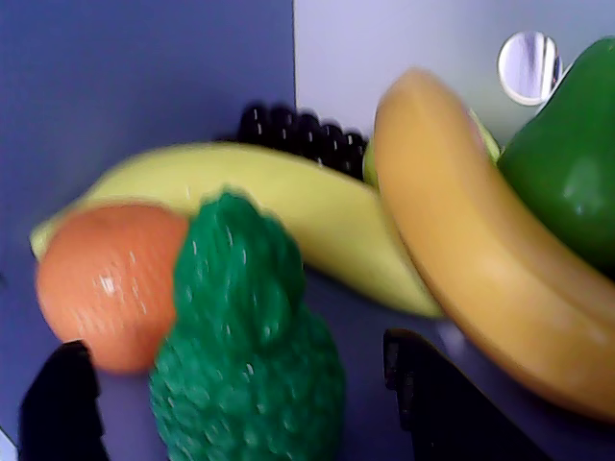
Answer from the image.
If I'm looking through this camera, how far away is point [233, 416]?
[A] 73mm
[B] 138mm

B

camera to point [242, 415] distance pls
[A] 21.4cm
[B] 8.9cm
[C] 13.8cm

C

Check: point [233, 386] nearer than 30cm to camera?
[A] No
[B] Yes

B

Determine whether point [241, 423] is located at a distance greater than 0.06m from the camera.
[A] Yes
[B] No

A

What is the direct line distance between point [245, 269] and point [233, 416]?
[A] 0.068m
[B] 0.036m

B

